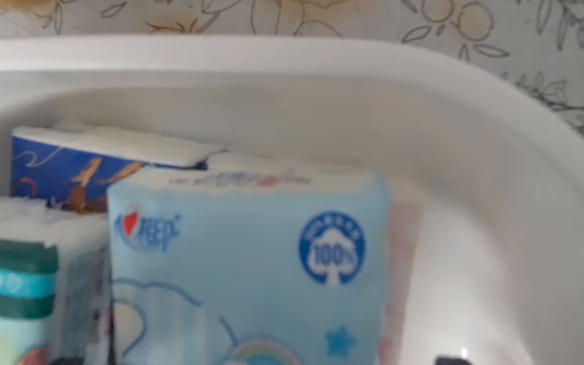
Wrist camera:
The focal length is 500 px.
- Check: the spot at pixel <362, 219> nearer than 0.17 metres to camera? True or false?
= True.
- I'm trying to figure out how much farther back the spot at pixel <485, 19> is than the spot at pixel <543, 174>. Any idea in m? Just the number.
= 0.053
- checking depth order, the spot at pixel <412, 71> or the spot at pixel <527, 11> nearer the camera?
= spot at pixel <412, 71>
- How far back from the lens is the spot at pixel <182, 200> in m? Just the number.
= 0.086
